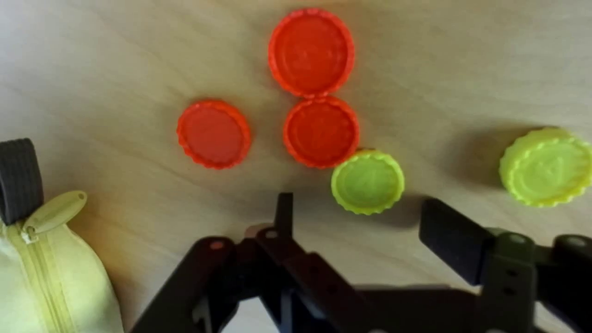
how far is point column 434, row 245 from point column 107, row 133 in real life
[inches] Number only. 6.3
Distance of the yellow chip at column 368, row 181 from camera < 2.4 inches? Don't guess: give "none" if it isn't shown. no
Find the pale yellow zipped pouch. Give the pixel, then the depth in inches. Don't guess: give "none" if it isn't shown. column 55, row 282, 6.6 inches
camera distance: point column 455, row 318 less than point column 116, row 300? yes
